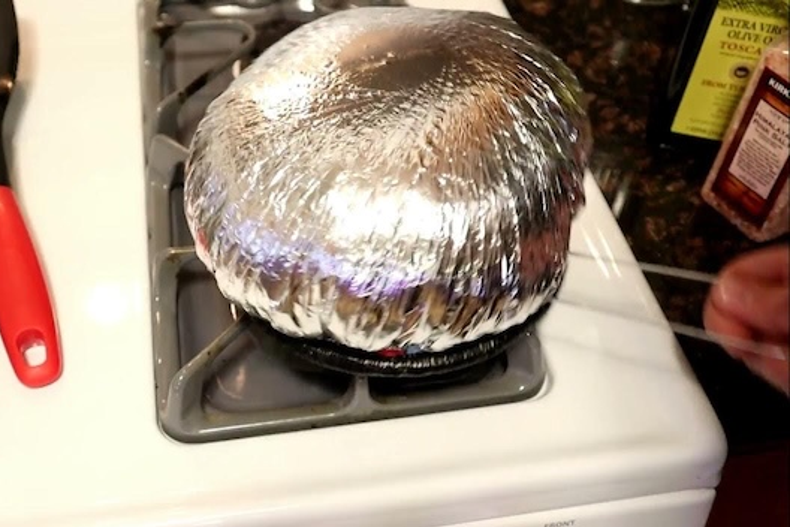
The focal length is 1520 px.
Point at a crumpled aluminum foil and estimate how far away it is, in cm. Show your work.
Position in the image: (391, 178)
Opposite edges: (187, 217), (588, 139)
Size in pixels = √((588 − 187)² + (217 − 139)²) = 409 px
Physical size ≈ 22.5 cm
Distance = focal length × physical size ÷ size in pixels = 1520 × 22.5 ÷ 409 = 83.6 cm
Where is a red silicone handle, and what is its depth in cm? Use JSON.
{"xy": [17, 288], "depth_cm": 90.5}
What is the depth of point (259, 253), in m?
0.823
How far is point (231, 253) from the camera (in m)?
0.834
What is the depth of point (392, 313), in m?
0.816
